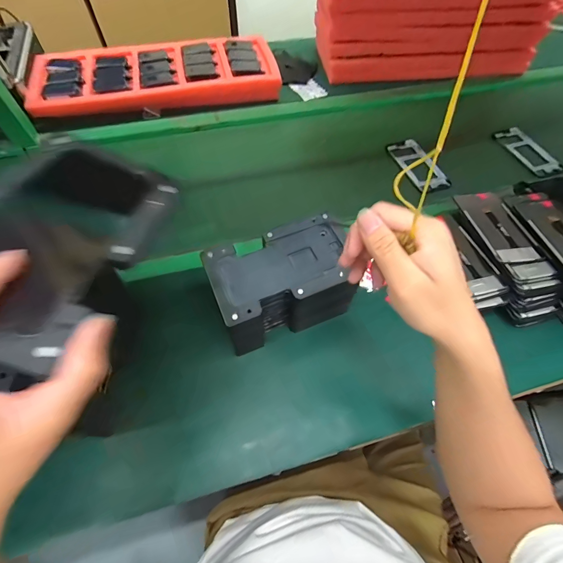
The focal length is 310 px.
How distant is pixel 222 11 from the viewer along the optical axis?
1.46 m

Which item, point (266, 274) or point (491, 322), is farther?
point (491, 322)

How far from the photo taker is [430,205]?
23.26 inches

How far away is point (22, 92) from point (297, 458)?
2.951ft

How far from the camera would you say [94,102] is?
683 millimetres

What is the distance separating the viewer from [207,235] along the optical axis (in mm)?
562

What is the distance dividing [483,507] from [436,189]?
54.1 centimetres

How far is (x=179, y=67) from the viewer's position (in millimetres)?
739

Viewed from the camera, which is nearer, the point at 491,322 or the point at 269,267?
the point at 269,267

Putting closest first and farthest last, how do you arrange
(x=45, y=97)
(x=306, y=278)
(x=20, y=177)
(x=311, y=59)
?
(x=20, y=177)
(x=306, y=278)
(x=45, y=97)
(x=311, y=59)

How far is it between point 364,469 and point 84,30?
6.327ft

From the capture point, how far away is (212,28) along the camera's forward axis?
1509mm

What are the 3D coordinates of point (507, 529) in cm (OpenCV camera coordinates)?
(21.7, 23.9, 29.7)

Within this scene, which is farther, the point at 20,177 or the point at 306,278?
the point at 306,278

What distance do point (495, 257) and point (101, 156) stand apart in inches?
19.69

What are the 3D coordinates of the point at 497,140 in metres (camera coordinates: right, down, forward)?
(0.496, -0.325, 0.711)

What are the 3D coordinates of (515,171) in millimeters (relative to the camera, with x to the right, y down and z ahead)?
(530, -250, 700)

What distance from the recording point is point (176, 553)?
96.2 centimetres

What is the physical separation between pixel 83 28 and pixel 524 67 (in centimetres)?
168.9

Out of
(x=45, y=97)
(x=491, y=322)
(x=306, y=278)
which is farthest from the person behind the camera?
(x=45, y=97)

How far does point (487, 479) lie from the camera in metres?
0.30

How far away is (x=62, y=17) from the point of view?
50.77 inches

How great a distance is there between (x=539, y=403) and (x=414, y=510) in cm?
83.8
